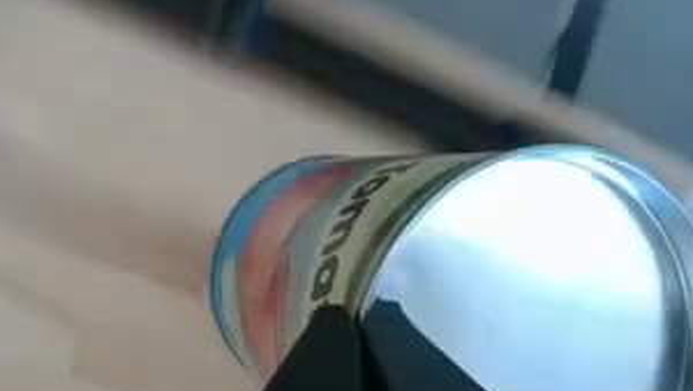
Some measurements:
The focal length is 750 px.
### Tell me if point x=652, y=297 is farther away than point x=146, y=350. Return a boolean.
False

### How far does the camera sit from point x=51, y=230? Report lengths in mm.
272 millimetres from the camera.

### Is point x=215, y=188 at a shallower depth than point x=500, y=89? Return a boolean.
True

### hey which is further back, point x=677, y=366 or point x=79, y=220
Point x=79, y=220 is further away.

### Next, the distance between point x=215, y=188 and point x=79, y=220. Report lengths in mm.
55 millimetres

